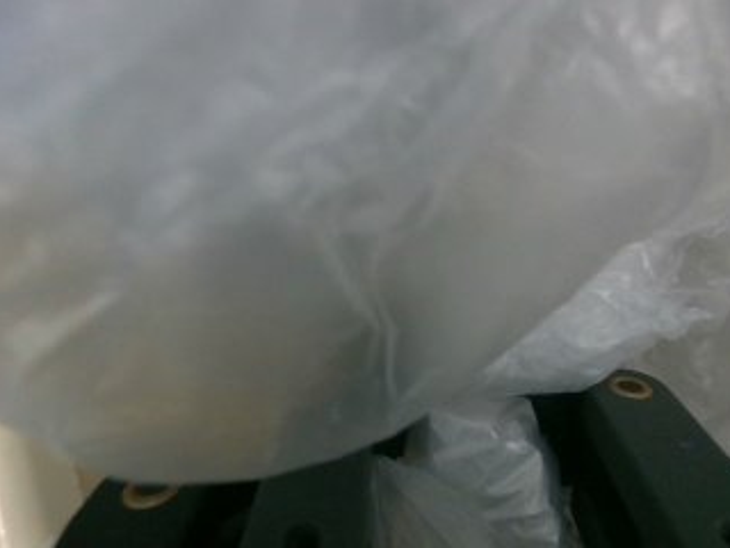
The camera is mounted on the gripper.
Query: The spot at pixel (315, 151) is how far from the camera?
Result: Around 0.089 meters.
Query: Straight-line distance, the bag at pixel (459, 469) to the spot at pixel (605, 364)?
Result: Approximately 0.027 meters.
Query: How far do you reckon the spot at pixel (518, 26) is from the spot at pixel (315, 151)?
Result: My estimate is 0.043 meters.
Query: Measure the straight-line distance from the spot at pixel (614, 359) to the spot at pixel (409, 49).
Result: Straight line: 0.063 meters.
